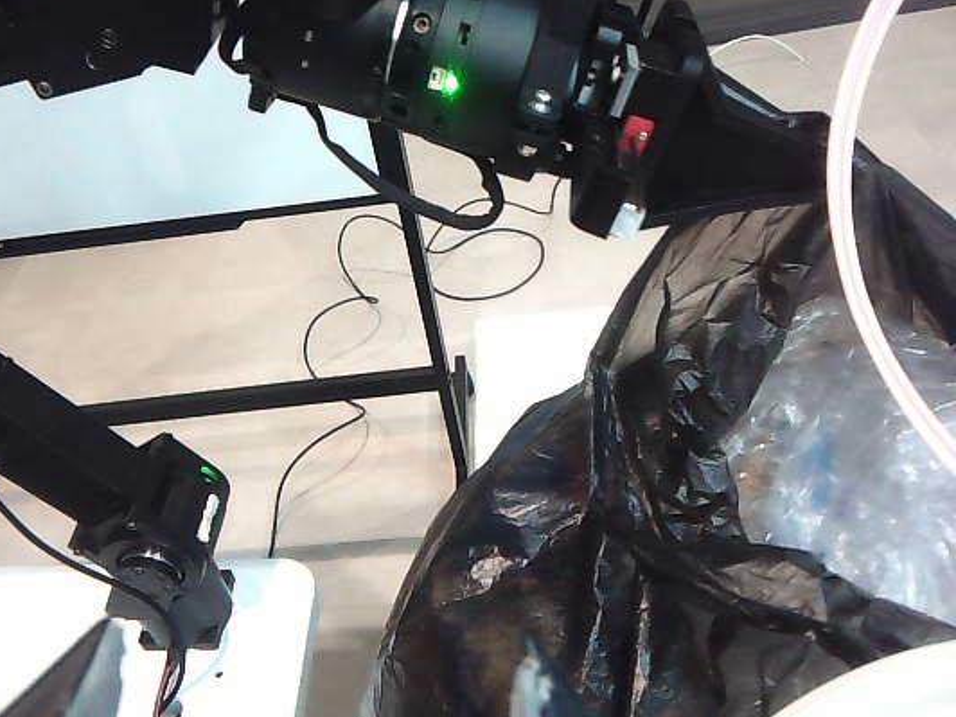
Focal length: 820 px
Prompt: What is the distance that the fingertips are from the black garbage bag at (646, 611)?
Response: 25.6 centimeters

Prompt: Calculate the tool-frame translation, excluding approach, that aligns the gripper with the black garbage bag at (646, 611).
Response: 10.4 centimeters right, then 17.7 centimeters down

